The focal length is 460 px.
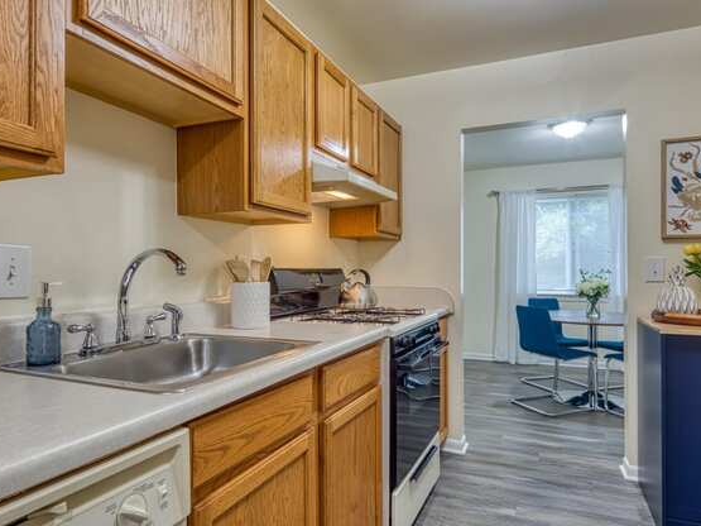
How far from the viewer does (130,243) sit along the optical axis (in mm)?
1465

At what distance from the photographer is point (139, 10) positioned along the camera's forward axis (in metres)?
1.12

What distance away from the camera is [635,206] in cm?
234

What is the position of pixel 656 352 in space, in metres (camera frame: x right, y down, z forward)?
(1.29, 0.38, 1.95)

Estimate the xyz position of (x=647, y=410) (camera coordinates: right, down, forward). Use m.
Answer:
(1.37, 0.68, 2.13)

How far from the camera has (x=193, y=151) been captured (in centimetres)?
160

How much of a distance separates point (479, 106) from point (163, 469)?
8.37 feet

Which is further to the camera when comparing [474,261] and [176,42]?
[474,261]

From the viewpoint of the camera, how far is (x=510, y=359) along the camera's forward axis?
5.12 m

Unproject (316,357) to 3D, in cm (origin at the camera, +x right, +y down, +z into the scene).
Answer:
(-9, 25, 122)

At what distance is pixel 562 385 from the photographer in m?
4.27

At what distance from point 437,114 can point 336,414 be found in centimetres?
206

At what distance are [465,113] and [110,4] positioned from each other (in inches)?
83.4

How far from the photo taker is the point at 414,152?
2.88 m

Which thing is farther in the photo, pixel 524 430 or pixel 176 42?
pixel 524 430

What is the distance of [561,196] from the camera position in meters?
5.08

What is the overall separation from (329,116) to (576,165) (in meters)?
3.85

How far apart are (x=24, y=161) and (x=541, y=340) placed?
3646mm

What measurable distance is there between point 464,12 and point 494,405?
9.11 feet

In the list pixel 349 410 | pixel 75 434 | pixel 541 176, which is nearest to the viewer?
pixel 75 434

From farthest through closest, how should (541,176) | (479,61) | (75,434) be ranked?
(541,176) → (479,61) → (75,434)

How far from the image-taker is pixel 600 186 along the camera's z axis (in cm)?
482
